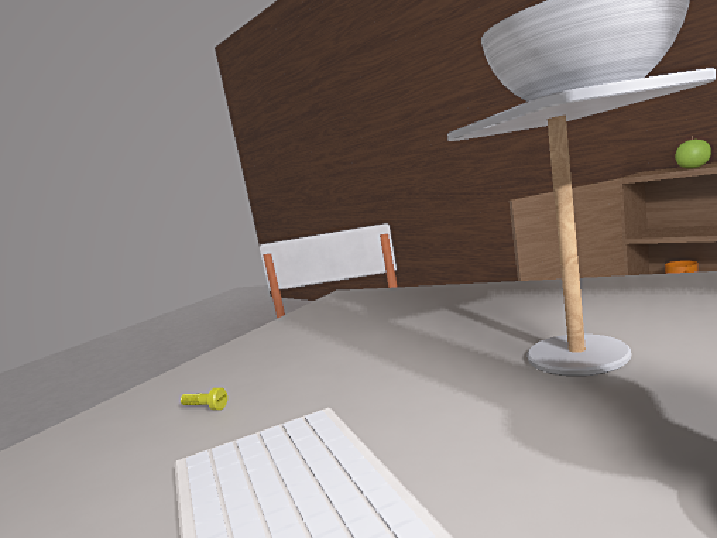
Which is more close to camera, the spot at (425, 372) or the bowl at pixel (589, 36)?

bowl at pixel (589, 36)

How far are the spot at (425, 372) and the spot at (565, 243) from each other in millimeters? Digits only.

184

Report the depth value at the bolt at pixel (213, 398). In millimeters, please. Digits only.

494

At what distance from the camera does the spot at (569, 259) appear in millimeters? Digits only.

444

